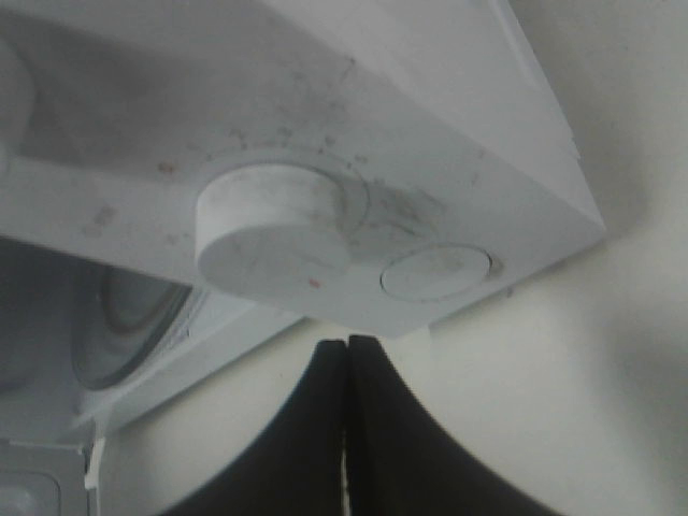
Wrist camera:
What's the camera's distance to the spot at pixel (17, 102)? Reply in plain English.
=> The distance from the camera to the spot at pixel (17, 102) is 8.9 cm.
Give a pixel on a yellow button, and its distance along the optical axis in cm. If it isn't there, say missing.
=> missing
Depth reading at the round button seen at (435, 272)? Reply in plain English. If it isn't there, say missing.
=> Seen from the camera, the round button seen at (435, 272) lies at a depth of 17.2 cm.
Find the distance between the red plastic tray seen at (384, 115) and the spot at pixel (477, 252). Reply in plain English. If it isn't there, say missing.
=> missing
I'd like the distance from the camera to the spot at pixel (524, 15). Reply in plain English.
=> From where the picture was taken, the spot at pixel (524, 15) is about 25.1 cm away.
